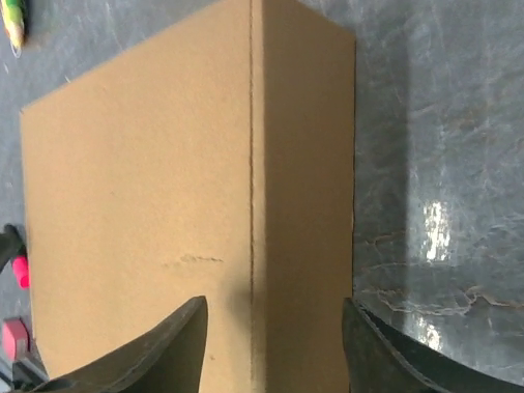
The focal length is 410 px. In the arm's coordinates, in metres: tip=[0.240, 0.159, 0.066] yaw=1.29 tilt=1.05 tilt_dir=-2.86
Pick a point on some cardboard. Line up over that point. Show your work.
Cardboard: at (188, 168)
Where the gripper would land: (274, 306)
Gap right in the image ≈ -0.038 m
Gap up in the image ≈ 0.053 m
Image right, in the arm's axes = (cos(yaw), sin(yaw)) = (cos(1.29), sin(1.29)) = (0.277, 0.961)
Image up, in the arm's axes = (-sin(yaw), cos(yaw)) = (-0.961, 0.277)
Move = gap right × image right + gap up × image up = -0.038 × (0.277, 0.961) + 0.053 × (-0.961, 0.277) = (-0.061, -0.022) m
Goal = tip + move = (0.240, 0.159) + (-0.061, -0.022) = (0.179, 0.137) m
Distance to move = √((-0.061)² + (-0.022)²) = 0.065 m
Lined up already (within 0.02 m)? 0.065 ≥ 0.02, so no
